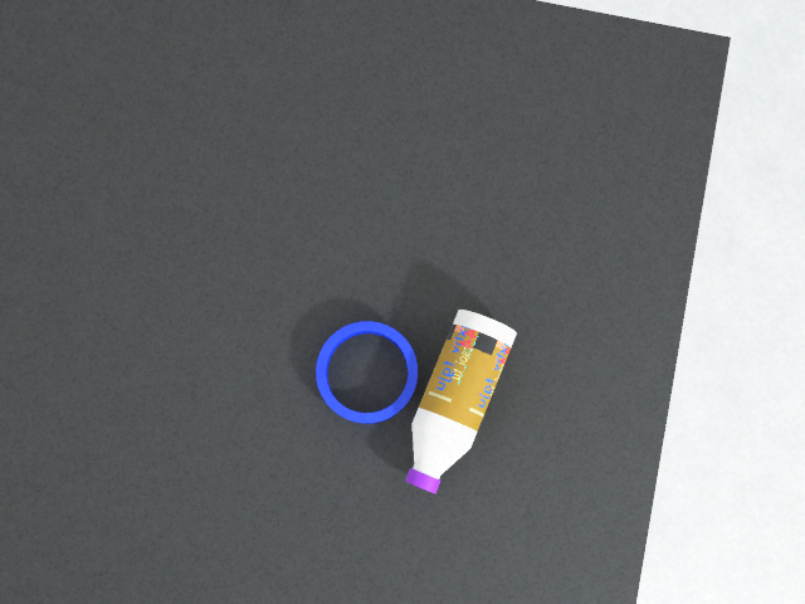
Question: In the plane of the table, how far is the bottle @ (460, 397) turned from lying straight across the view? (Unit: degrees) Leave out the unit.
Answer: 68

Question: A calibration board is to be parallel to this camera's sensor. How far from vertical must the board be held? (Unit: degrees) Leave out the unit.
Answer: 83

